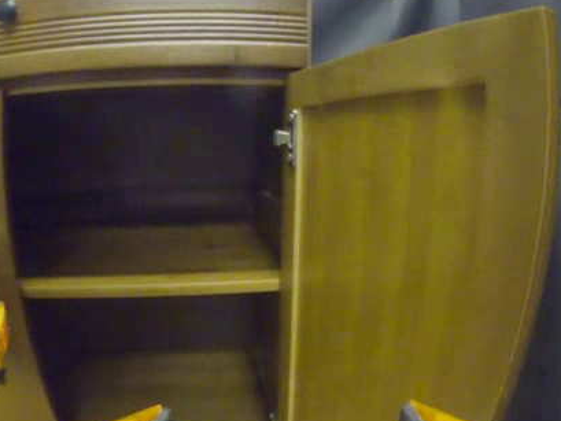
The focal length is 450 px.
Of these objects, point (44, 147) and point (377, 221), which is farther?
point (44, 147)

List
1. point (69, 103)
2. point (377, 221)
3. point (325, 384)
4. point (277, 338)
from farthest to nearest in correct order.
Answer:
point (69, 103) > point (277, 338) > point (325, 384) > point (377, 221)

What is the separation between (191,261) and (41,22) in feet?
1.088

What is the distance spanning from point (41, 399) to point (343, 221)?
38.5cm

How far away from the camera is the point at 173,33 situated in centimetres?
35.1

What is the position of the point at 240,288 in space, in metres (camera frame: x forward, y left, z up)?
(0.425, 0.040, -0.088)

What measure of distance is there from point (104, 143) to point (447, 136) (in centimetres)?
62.1

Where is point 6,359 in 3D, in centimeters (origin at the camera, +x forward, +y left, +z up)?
(36.6, 28.9, -17.1)

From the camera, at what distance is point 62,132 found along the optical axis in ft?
2.177

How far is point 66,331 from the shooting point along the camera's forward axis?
747mm

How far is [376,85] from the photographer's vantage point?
25.9 cm

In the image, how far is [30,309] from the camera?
0.382 metres

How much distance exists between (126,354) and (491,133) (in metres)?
0.797

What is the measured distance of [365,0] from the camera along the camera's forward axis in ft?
3.126

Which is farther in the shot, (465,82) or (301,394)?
(301,394)

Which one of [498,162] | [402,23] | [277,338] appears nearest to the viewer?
[498,162]

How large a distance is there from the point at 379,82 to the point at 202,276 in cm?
28.2

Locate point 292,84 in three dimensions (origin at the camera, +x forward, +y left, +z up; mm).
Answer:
(379, -11, 129)

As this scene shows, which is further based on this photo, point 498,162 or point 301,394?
point 301,394

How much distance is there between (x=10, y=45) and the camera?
1.040ft

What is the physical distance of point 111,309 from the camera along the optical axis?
769mm

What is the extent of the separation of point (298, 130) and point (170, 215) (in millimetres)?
429

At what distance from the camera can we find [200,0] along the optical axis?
0.351 metres
